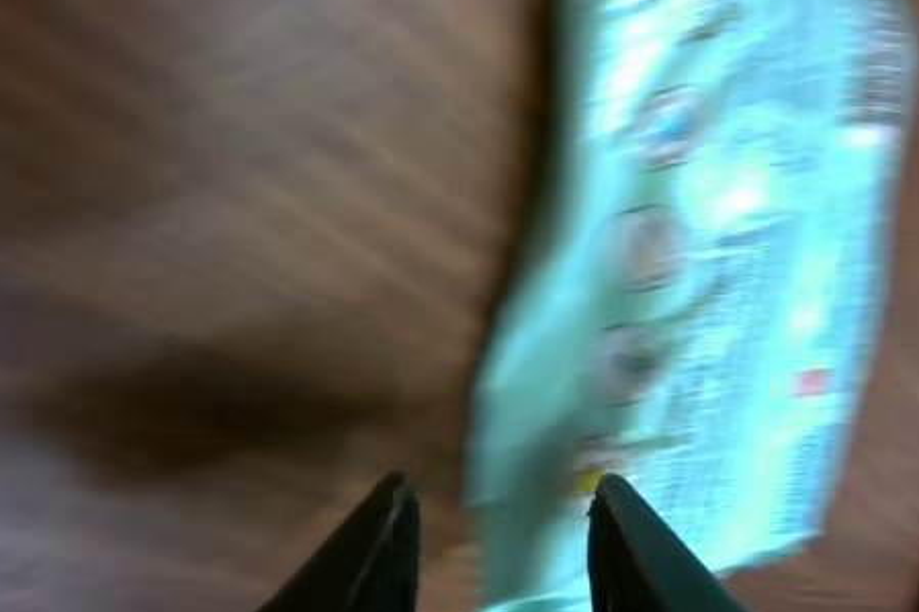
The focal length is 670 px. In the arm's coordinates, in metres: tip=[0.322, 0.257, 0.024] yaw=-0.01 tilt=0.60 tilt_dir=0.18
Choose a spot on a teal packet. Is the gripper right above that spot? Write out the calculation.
Teal packet: pixel (674, 371)
Going straight down, the gripper lands at: (406, 416)
Gap right in the picture ≈ 0.044 m
Gap up in the picture ≈ 0.006 m
Picture right, in the arm's axes = (cos(yaw), sin(yaw)) = (cos(-0.01), sin(-0.01)) = (1.000, -0.010)
Picture up, in the arm's axes = (-sin(yaw), cos(yaw)) = (0.010, 1.000)
Move = gap right × picture right + gap up × picture up = 0.044 × (1.000, -0.010) + 0.006 × (0.010, 1.000) = (0.044, 0.006) m
Goal = tip + move = (0.322, 0.257) + (0.044, 0.006) = (0.366, 0.263) m
Distance to move = √(0.044² + 0.006²) = 0.044 m
Lined up (within 0.02 m)? 0.044 ≥ 0.02, so no
